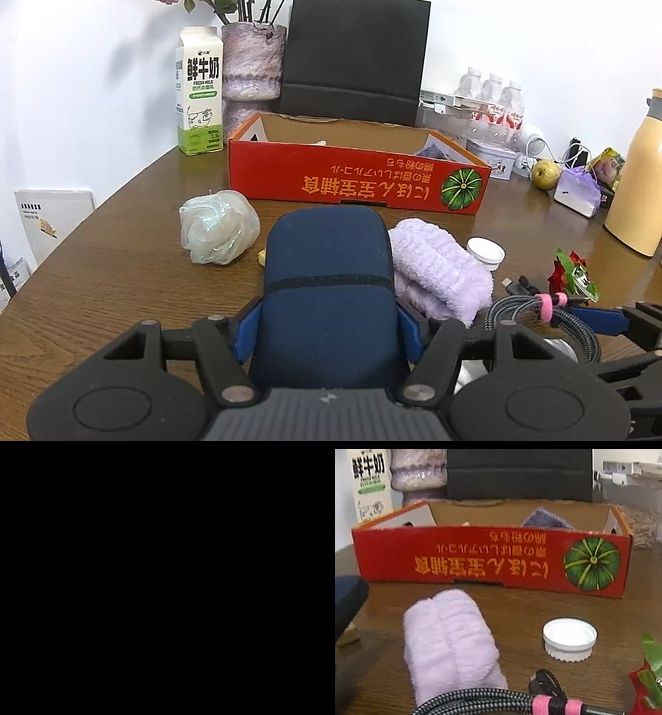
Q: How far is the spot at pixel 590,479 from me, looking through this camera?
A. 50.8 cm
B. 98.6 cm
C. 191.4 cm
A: A
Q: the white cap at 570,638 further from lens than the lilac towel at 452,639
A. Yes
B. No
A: A
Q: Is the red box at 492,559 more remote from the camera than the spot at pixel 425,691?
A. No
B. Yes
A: B
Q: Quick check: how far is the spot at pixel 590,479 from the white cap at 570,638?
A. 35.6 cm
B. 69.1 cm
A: A
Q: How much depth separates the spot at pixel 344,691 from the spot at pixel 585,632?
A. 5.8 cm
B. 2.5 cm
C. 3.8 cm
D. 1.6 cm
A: C
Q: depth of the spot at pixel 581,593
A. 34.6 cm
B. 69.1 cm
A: A
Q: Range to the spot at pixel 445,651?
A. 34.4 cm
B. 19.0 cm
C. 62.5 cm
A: B
